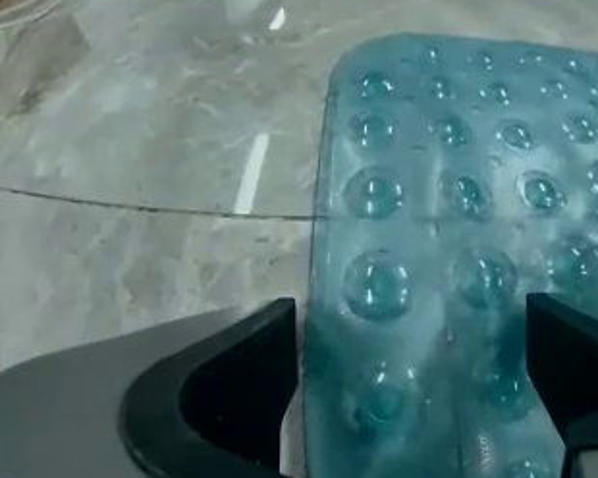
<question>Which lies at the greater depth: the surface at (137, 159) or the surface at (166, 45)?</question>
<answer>The surface at (166, 45).</answer>
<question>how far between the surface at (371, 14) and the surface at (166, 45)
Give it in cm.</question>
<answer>About 19.1 cm.</answer>
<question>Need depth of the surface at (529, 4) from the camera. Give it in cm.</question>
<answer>About 18.5 cm.</answer>
